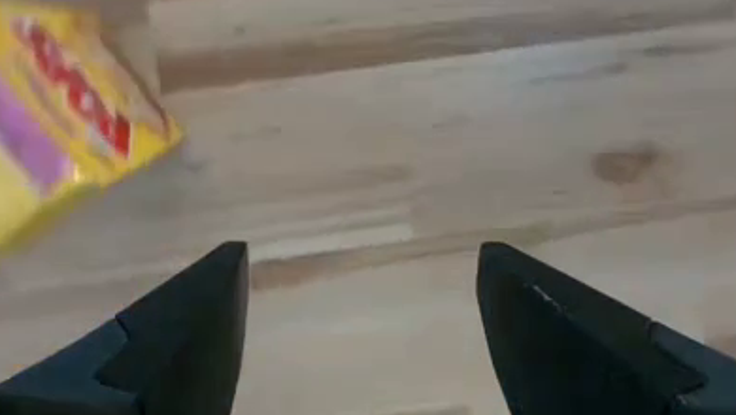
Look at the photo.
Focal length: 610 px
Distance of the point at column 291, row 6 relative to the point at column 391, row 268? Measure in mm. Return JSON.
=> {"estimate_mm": 139}
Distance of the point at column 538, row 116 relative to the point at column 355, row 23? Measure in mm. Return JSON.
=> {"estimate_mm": 101}
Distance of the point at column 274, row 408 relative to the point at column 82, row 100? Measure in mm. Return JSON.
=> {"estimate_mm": 197}
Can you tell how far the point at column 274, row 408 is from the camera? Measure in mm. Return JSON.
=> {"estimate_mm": 327}
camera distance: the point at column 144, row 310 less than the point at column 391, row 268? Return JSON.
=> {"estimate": true}
